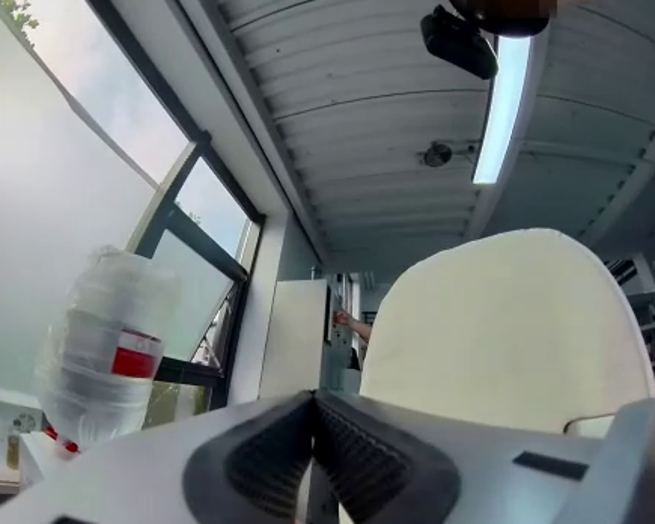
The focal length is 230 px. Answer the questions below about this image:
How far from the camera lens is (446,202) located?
1867 millimetres

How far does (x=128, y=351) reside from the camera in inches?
11.64

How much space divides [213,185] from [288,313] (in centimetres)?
96.7

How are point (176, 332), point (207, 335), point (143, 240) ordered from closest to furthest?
point (143, 240) → point (176, 332) → point (207, 335)

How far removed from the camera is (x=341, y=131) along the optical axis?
1428 mm

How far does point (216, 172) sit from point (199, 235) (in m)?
0.472

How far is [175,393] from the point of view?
3.254 feet

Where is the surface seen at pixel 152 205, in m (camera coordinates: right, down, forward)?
(-0.828, -0.285, 0.900)

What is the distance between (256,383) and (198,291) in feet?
2.174

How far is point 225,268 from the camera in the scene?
1351 millimetres

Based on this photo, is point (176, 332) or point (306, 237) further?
point (306, 237)

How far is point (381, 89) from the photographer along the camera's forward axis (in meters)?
1.178

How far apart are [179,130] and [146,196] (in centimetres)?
46.6

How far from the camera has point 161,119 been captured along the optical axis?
924 mm

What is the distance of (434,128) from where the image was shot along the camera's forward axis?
1345mm

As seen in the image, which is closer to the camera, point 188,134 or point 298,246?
point 188,134

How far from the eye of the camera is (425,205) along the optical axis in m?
1.926

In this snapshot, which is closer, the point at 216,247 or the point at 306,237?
the point at 216,247

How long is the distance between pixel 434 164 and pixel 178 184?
1506 mm

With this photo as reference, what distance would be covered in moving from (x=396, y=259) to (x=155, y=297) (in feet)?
7.239

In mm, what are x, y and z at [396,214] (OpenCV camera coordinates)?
(637, -438, 2056)

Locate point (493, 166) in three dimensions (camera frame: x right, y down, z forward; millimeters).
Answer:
(1046, -608, 1238)

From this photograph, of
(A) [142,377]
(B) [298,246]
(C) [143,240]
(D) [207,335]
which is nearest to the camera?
(A) [142,377]
